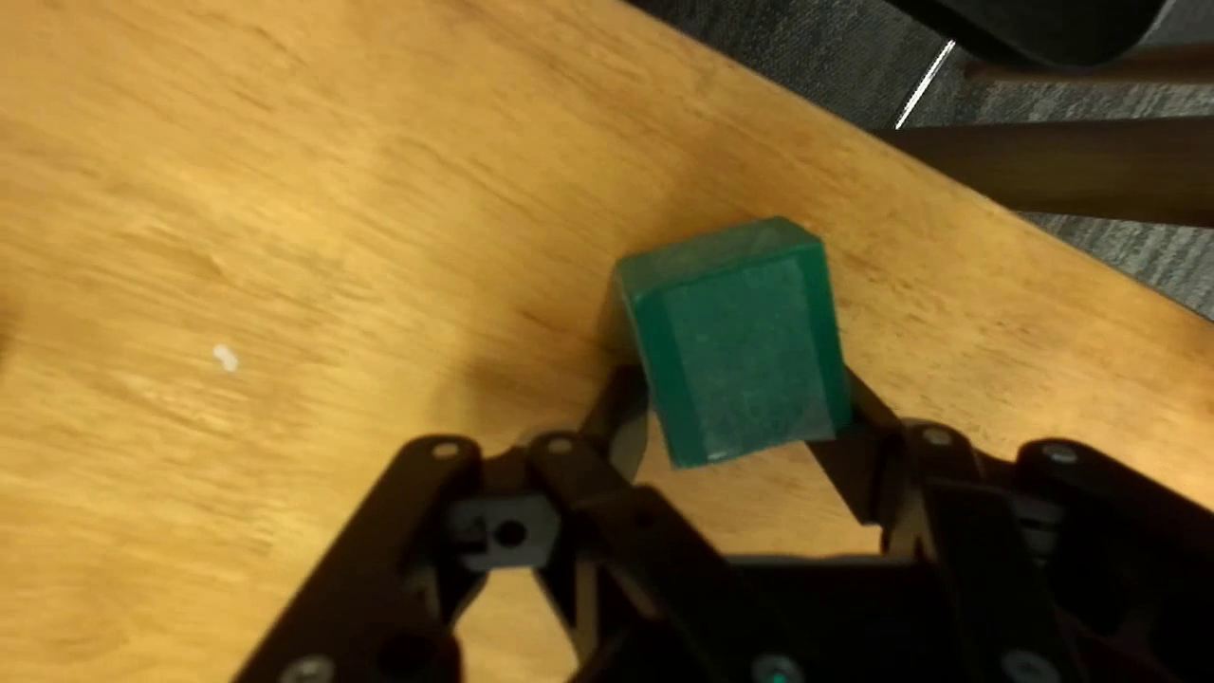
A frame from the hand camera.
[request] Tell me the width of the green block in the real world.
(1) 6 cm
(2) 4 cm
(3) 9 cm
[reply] (2) 4 cm
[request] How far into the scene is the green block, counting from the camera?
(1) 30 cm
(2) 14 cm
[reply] (2) 14 cm
